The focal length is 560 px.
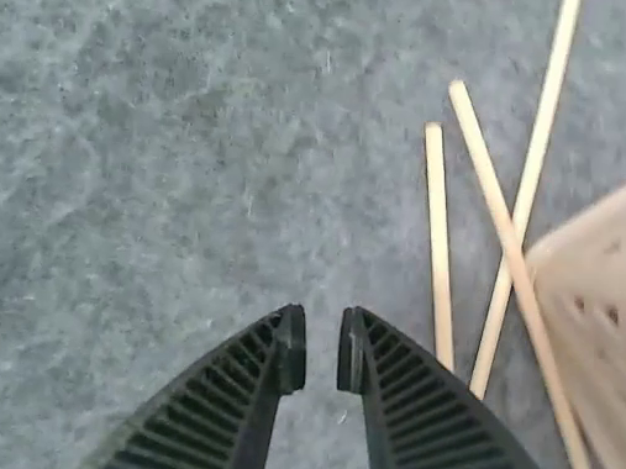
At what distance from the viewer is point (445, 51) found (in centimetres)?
19.1

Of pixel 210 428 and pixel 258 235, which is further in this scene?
pixel 258 235

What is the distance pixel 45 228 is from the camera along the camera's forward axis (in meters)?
0.177

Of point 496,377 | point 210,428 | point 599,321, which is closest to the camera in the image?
point 210,428

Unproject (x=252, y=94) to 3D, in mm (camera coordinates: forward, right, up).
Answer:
(183, -20, 46)

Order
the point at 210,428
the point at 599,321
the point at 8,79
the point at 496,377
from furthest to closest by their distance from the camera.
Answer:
the point at 496,377, the point at 8,79, the point at 599,321, the point at 210,428

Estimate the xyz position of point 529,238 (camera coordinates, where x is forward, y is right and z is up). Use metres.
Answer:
(0.196, 0.078, -0.002)

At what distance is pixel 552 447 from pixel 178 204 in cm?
15.8

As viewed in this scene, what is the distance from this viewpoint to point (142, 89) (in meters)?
0.179

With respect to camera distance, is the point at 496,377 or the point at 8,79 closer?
the point at 8,79

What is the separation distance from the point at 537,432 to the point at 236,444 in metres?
0.149

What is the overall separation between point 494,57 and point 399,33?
0.035 meters

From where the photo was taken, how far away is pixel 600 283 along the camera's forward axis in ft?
0.506

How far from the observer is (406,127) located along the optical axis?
0.622ft

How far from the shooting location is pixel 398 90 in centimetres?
18.9

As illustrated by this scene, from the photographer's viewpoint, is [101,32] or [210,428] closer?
[210,428]

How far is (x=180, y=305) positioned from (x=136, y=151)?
5.1 cm

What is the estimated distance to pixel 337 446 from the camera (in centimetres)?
19.1

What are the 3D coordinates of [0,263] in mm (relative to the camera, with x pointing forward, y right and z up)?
(176, -94, -9)

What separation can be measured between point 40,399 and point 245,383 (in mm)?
103

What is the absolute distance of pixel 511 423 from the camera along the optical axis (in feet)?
0.649

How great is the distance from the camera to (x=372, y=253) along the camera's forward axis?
189mm

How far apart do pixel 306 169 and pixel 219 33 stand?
5.1 centimetres
